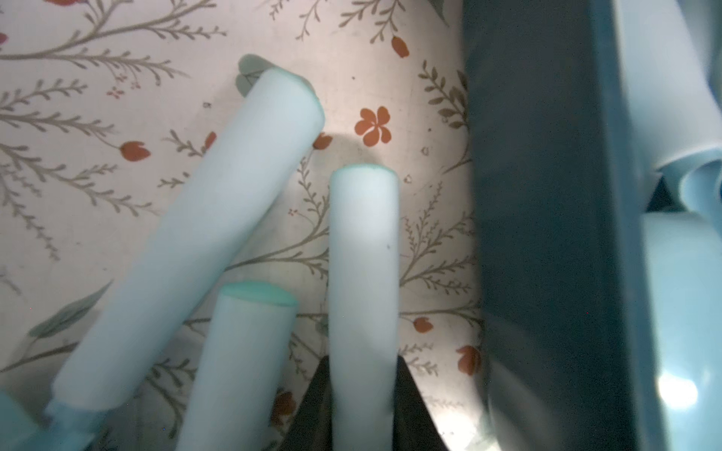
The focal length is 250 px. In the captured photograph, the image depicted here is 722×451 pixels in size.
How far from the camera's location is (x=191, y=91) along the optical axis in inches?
3.89

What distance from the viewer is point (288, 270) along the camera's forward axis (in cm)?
9.9

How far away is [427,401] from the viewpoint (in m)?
0.102

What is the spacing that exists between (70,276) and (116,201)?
0.092 ft

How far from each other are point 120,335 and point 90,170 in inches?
2.39

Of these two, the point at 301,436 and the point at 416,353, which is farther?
the point at 416,353

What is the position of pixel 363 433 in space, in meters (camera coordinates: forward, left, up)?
(0.074, -0.001, -0.057)

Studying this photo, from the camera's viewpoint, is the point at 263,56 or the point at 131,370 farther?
the point at 263,56

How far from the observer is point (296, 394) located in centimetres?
9.6

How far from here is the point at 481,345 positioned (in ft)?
0.352

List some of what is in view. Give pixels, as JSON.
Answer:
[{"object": "pale blue shovel", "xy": [363, 253]}, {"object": "blue storage box", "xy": [547, 235]}]

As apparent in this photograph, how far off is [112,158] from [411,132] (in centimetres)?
11.6

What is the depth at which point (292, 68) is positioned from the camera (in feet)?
0.344

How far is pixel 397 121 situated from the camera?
0.109 metres

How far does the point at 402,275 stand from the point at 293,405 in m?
0.062

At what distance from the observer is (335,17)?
4.28 inches

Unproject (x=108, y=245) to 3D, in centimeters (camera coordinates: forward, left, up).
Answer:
(9.1, 9.1, -0.7)

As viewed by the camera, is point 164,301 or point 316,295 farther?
point 316,295
